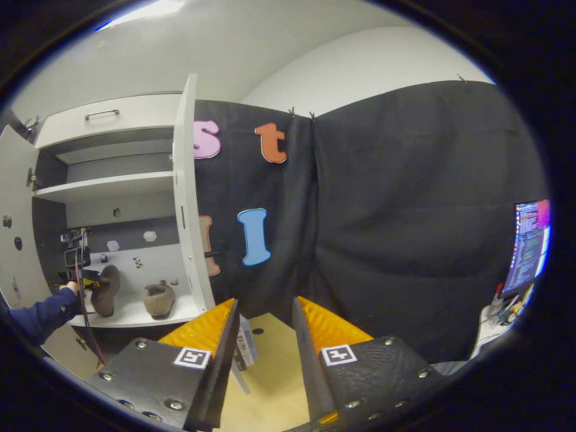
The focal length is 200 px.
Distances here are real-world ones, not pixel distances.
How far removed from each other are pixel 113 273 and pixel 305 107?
1739 mm

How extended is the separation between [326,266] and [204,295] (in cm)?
86.4

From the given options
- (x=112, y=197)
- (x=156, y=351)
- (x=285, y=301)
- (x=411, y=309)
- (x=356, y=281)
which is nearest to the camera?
(x=156, y=351)

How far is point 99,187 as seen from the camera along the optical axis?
0.346m

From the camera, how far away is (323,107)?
1.252 meters

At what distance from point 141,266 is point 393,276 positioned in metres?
1.086

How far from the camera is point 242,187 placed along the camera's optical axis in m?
0.888

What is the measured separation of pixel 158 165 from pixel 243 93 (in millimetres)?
2052

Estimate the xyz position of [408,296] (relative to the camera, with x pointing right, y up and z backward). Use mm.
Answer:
(566, -405, -701)

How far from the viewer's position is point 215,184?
0.829 metres

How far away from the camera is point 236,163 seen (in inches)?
34.79

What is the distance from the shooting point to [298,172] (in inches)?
40.57

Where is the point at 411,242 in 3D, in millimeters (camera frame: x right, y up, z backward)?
(538, -124, -715)

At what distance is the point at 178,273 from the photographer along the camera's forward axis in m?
0.681

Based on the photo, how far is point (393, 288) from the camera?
2.478ft

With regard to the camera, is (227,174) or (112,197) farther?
(227,174)

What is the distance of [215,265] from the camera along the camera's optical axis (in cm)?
81.5

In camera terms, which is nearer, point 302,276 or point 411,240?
point 411,240

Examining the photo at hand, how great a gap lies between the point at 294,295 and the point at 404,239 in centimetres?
71.2

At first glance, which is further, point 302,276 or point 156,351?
point 302,276

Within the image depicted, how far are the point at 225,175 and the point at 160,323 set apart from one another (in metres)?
0.741

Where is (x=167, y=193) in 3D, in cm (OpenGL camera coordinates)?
(-48.6, 10.9, -68.1)

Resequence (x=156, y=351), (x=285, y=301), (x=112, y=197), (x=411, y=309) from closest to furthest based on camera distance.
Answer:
(x=156, y=351) → (x=112, y=197) → (x=411, y=309) → (x=285, y=301)
